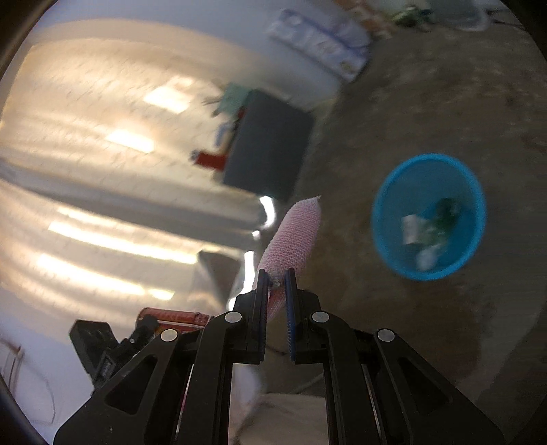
How much distance separates the camera from pixel column 344, row 351 in millimetres? A rough figure will do.
Answer:
63 mm.
Along the viewing direction, how far away is the floor at column 427, row 325 in millimetres? A rough figure will do. Write "absent" for anything that's not in the picture.
Answer:
387 mm.
Which one's further back, the blue waste basket or pixel column 200, row 269? Write "absent" for anything that's not in the picture.
Answer:
Pixel column 200, row 269.
What distance is pixel column 322, row 139 from the camera at in millimetres? A rough figure will do.
Answer:
994 mm.
